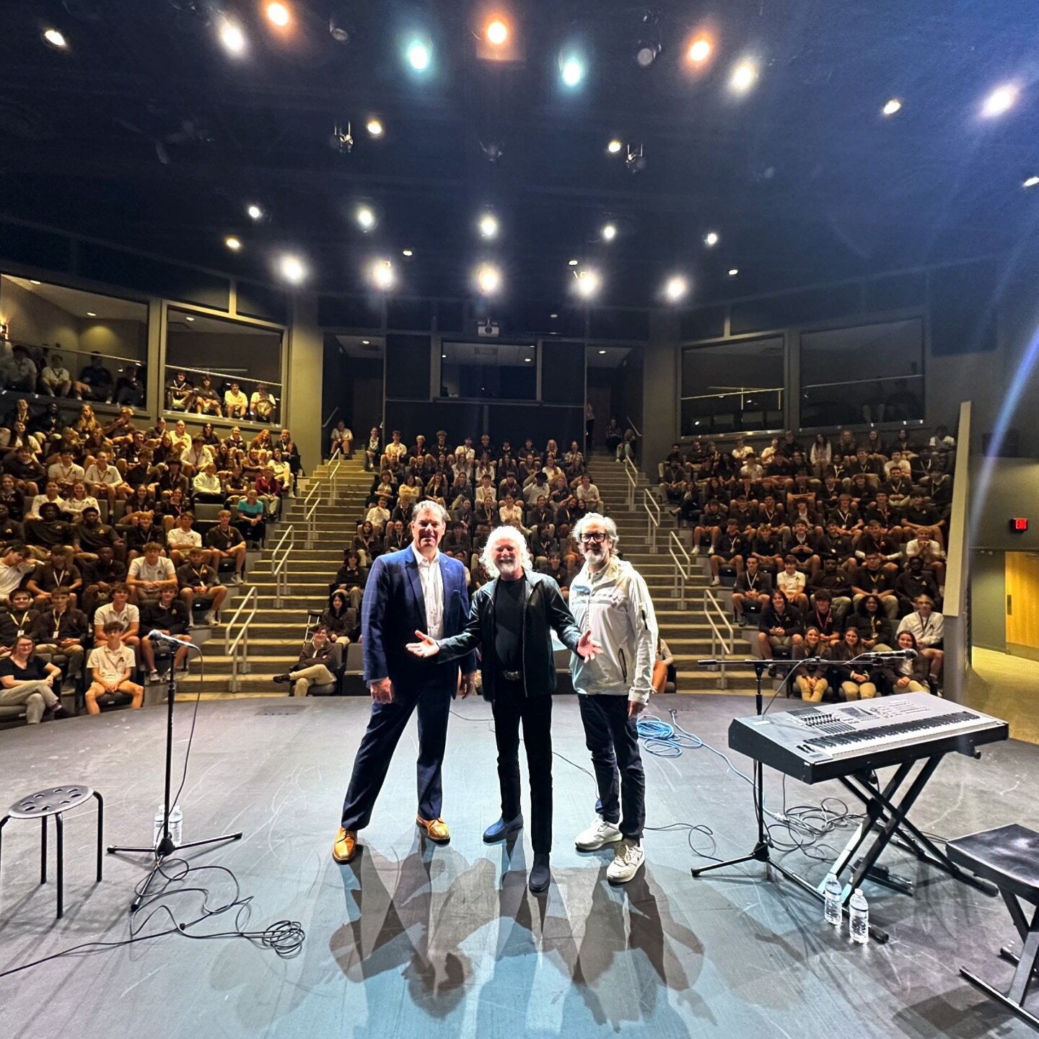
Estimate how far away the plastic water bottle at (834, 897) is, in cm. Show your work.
Endpoints: (833, 873), (833, 926)
Physical size ≈ 21.7 cm
Size in the image = 926 - 873 = 53 px
Focal length ≈ 530 px
Depth = focal length · physical size / size in the image = 530 · 21.7 / 53 = 217.0 cm
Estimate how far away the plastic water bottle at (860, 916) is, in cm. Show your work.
Endpoints: (858, 888), (858, 944)
Physical size ≈ 21.6 cm
Size in the image = 944 - 888 = 56 px
Depth = focal length · physical size / size in the image = 530 · 21.6 / 56 = 204.4 cm
